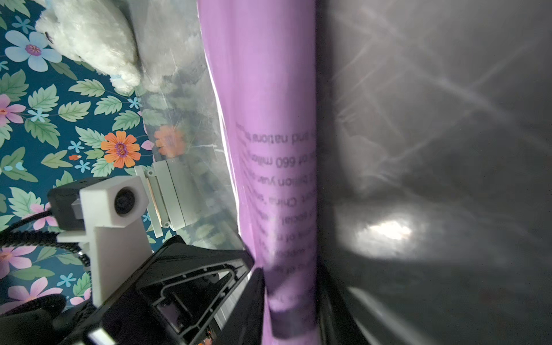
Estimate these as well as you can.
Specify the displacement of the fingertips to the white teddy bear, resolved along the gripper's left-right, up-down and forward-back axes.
29.7 centimeters left, 13.3 centimeters up, 27.4 centimeters forward
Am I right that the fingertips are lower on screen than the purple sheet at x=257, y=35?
yes
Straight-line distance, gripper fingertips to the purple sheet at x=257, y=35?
9.5 centimeters
